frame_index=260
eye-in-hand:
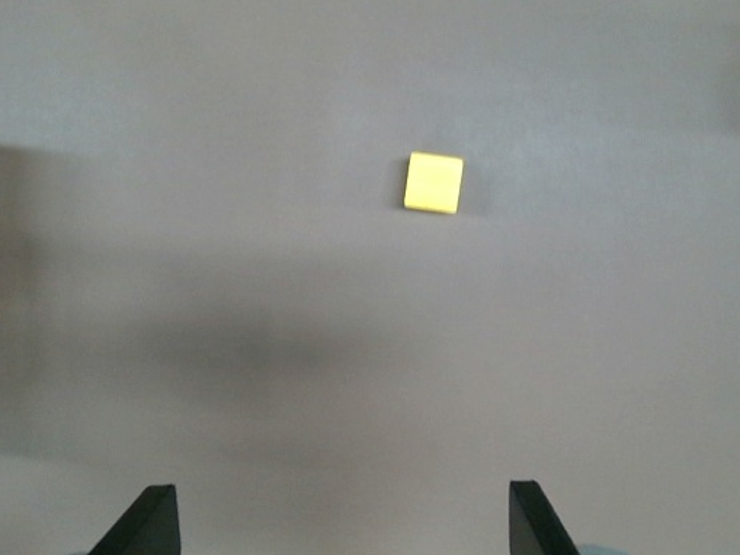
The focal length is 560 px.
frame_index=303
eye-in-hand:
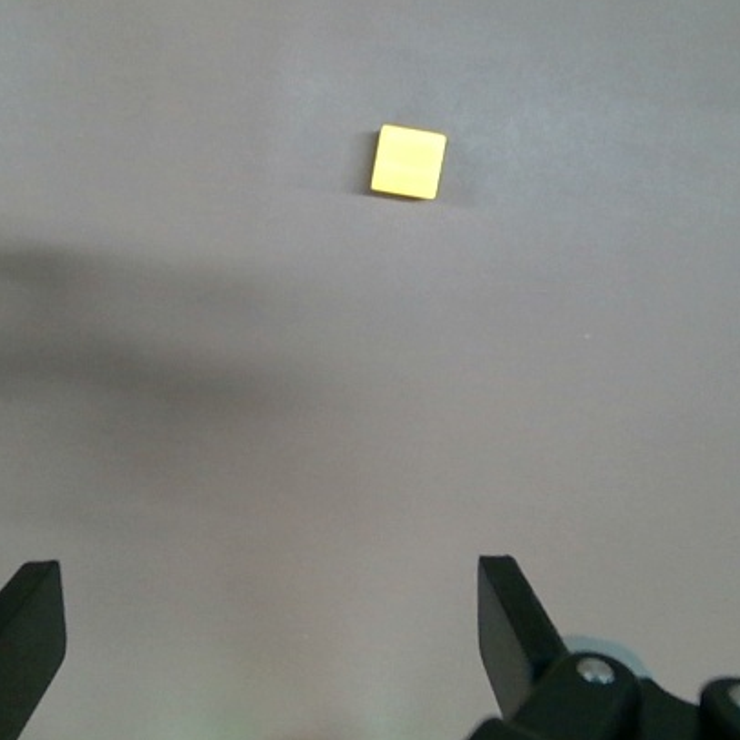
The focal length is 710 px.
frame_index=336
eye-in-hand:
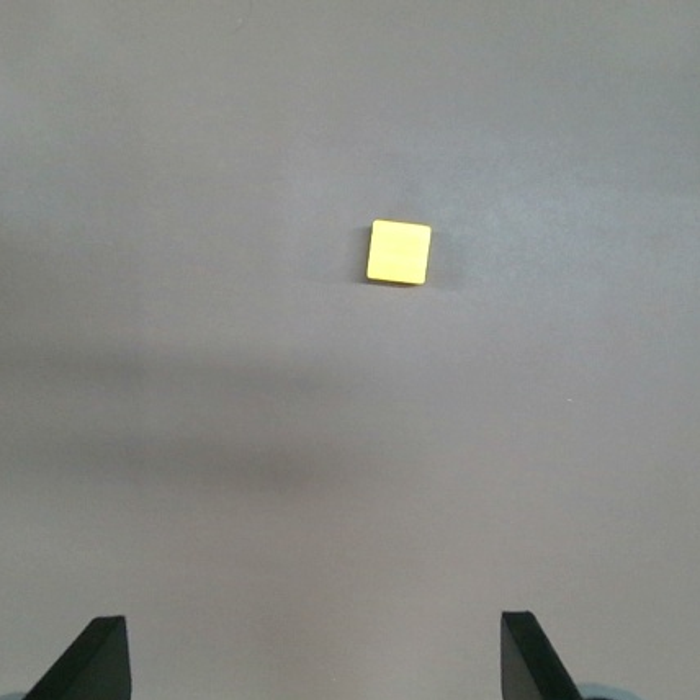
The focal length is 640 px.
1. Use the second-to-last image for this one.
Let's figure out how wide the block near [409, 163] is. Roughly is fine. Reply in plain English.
The estimated width of the block near [409, 163] is 5 centimetres.
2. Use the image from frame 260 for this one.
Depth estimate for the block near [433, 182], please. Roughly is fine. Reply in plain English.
Seen from the camera, the block near [433, 182] lies at a depth of 53 centimetres.
